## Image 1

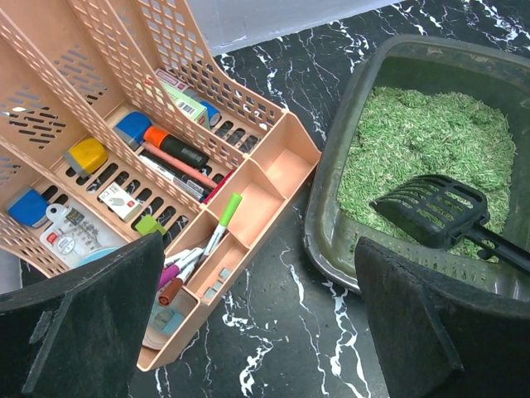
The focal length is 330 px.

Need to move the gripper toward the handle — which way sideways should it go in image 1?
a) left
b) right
b)
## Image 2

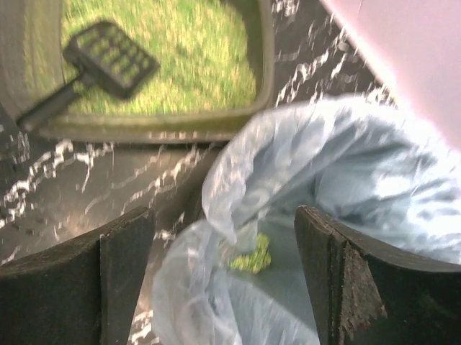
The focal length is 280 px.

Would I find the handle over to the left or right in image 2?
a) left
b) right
a)
